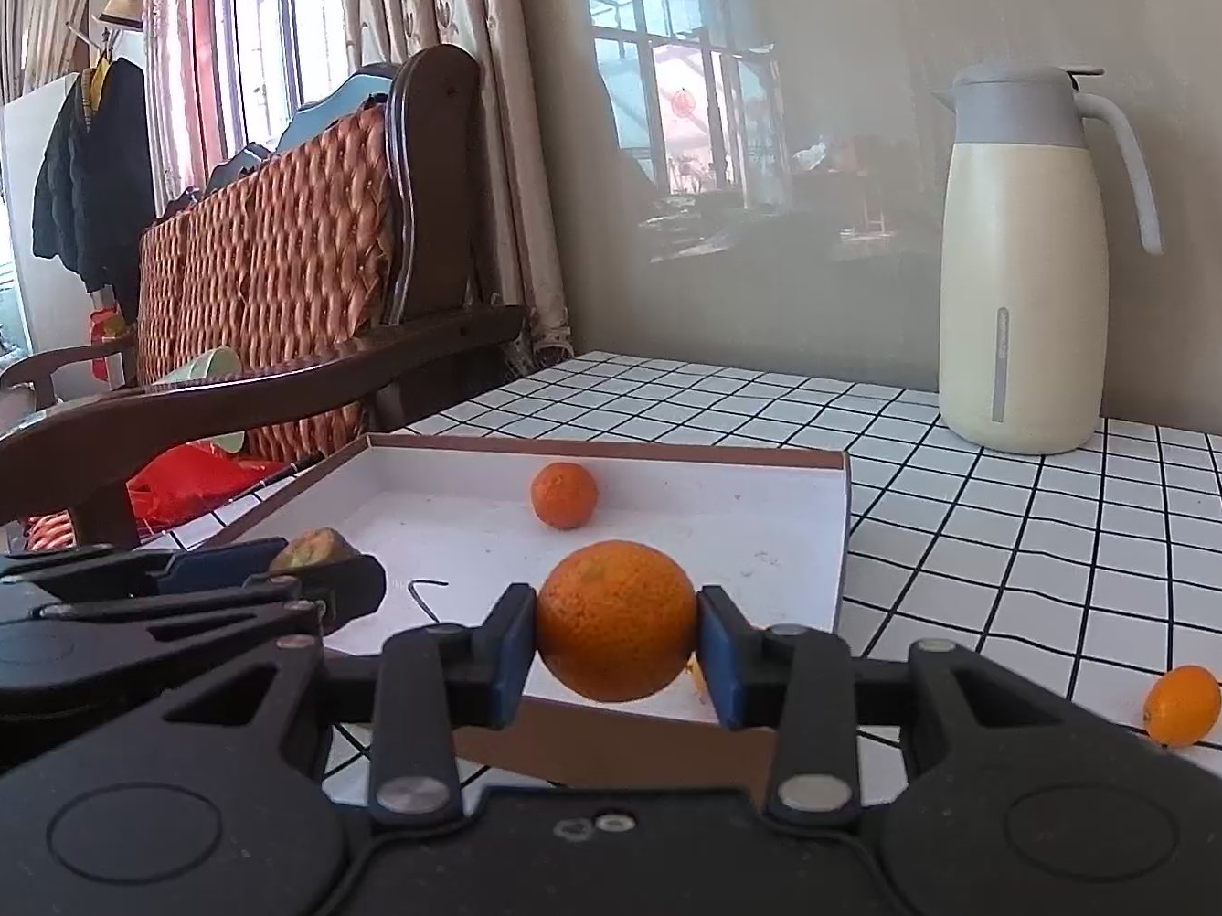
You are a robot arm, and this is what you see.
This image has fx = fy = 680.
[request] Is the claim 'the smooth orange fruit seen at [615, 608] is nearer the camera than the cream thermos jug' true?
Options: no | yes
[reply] yes
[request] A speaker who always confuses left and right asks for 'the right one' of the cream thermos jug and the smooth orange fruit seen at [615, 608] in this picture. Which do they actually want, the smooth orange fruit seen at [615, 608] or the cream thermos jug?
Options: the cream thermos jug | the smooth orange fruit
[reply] the smooth orange fruit
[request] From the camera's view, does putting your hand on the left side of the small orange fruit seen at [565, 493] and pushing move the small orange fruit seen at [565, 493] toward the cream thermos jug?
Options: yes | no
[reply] yes
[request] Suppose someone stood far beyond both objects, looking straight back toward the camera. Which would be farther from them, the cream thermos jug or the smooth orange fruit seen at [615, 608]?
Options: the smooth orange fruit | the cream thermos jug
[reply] the smooth orange fruit
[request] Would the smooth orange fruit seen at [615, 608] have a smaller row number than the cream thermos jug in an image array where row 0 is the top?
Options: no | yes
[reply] no
